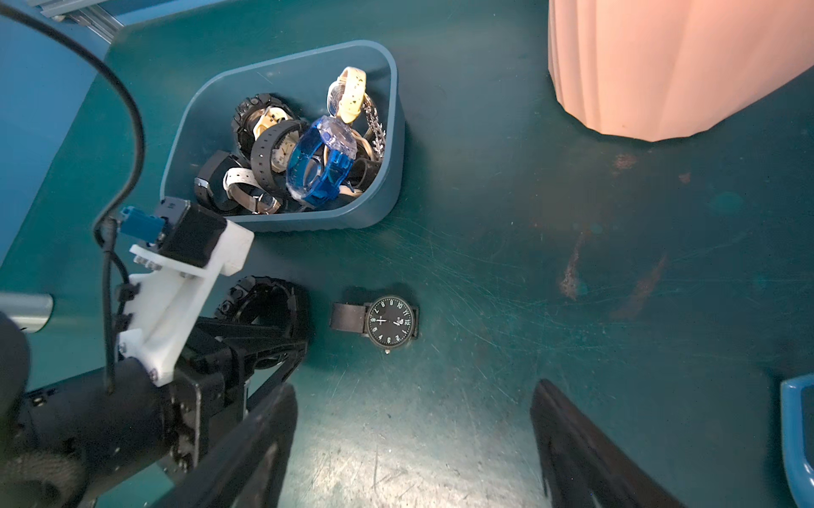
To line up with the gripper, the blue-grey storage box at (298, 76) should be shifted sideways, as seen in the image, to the right.
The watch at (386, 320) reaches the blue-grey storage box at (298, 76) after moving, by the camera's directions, 9.6 centimetres left, 22.2 centimetres up and 6.1 centimetres forward.
